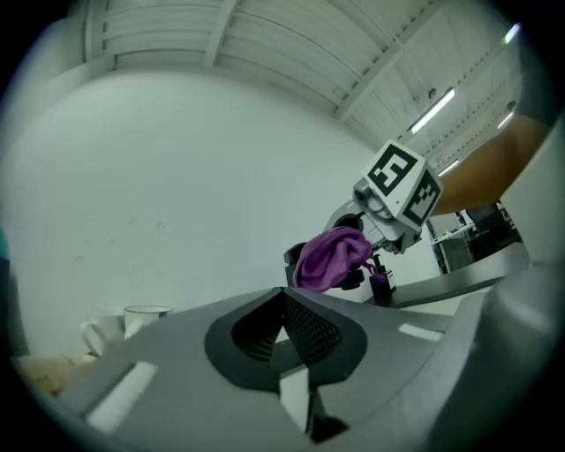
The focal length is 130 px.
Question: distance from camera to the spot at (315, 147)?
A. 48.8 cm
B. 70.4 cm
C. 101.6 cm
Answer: B. 70.4 cm

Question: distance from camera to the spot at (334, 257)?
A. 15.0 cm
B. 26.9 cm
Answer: A. 15.0 cm

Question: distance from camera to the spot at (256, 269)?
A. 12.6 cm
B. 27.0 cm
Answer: B. 27.0 cm

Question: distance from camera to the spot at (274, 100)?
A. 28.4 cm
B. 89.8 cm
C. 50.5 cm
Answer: B. 89.8 cm

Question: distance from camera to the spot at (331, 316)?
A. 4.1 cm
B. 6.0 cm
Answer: B. 6.0 cm

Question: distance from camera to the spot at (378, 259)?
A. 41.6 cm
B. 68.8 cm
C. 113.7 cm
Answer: A. 41.6 cm

